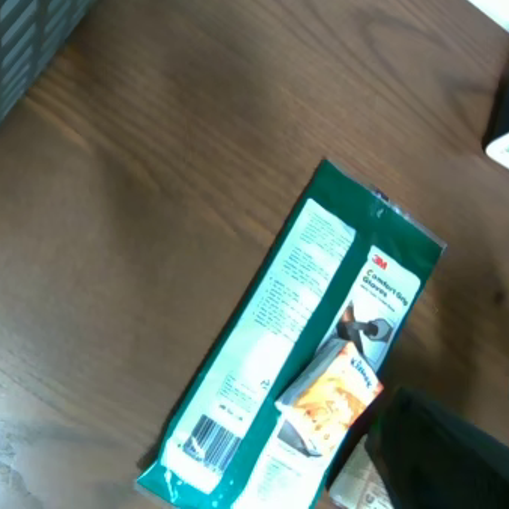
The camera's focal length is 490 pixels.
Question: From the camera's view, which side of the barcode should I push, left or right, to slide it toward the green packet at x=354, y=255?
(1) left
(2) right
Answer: 1

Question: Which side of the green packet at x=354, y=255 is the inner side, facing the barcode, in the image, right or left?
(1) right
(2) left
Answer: 2

